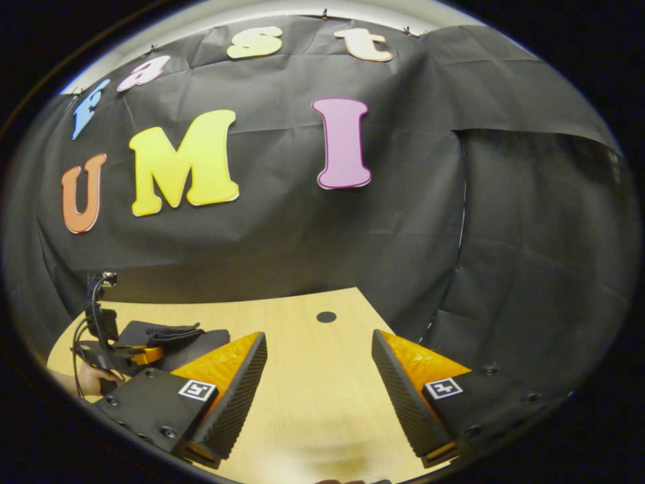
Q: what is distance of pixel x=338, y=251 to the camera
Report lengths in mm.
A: 703 millimeters.
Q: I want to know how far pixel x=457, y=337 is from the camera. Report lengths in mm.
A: 722 millimeters.
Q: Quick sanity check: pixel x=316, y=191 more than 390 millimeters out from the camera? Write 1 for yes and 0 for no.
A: 1
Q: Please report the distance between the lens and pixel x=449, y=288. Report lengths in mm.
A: 783 millimeters.
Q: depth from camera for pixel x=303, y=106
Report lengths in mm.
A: 529 millimeters.
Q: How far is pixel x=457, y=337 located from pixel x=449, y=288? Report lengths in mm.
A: 266 millimeters.
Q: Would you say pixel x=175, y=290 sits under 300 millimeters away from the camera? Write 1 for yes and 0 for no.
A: 0
